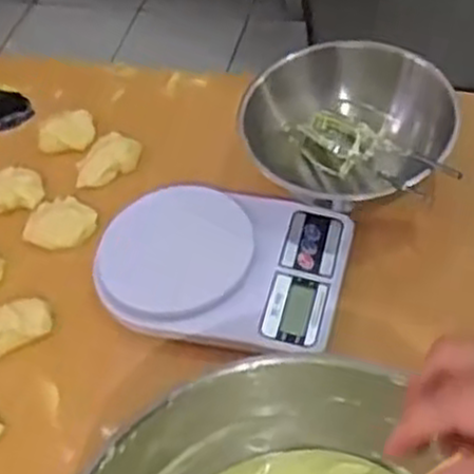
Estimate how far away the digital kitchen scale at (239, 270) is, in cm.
65.2
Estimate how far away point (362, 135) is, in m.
0.688
